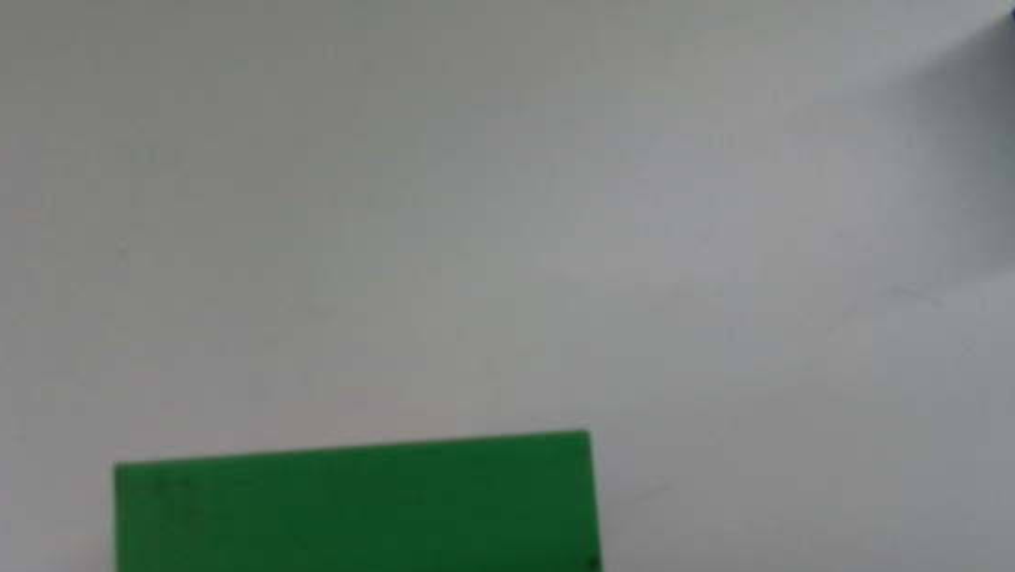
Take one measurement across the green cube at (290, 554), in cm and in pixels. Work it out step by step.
Physical size ≈ 4.9 cm
Opposite edges: (118, 558), (600, 549)
Size in the image = sqrt((600 - 118)^2 + (558 - 549)^2) = 482 px
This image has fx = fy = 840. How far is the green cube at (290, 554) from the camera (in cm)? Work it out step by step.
Depth = focal length * physical size / size in the image = 840 * 4.9 / 482 = 8.5 cm
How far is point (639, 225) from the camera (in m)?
0.165
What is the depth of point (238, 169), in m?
0.173
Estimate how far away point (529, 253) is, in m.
0.166
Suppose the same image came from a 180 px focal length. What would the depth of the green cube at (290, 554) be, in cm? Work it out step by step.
Depth = focal length * physical size / size in the image = 180 * 4.9 / 482 = 1.8 cm
